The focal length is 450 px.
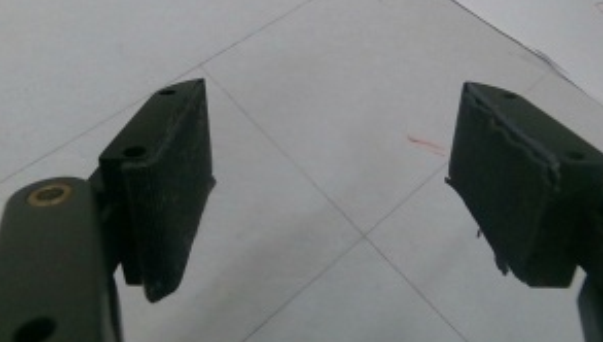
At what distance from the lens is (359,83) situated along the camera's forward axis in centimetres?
17.1

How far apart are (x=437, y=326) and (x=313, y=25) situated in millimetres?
124

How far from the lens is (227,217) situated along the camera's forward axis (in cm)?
14.4

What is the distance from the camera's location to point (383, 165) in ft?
0.503

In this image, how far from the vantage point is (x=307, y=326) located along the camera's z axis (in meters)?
0.128

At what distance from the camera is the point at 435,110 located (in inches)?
6.48

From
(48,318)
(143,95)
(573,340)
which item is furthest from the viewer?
(143,95)

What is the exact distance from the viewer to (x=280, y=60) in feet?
0.578

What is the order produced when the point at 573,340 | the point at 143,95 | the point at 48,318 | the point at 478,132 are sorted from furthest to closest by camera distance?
the point at 143,95, the point at 573,340, the point at 478,132, the point at 48,318

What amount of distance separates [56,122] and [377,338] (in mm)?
132

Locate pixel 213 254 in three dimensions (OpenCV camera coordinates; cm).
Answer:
(-2.7, 2.5, 13.8)

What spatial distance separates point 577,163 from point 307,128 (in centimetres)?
9.8

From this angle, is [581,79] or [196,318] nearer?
[196,318]

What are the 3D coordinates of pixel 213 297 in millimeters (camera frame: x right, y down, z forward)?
(-26, 37, 132)

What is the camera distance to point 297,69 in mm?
174

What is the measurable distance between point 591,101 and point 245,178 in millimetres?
133

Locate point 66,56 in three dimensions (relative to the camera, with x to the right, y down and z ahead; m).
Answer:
(-0.094, -0.046, 0.176)

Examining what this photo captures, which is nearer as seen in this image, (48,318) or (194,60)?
(48,318)

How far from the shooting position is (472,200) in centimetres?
10.4

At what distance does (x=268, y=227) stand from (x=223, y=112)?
4.8 cm

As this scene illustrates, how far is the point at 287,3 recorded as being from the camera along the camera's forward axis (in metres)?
0.192

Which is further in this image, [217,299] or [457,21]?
[457,21]

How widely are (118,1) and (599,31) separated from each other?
0.677 ft
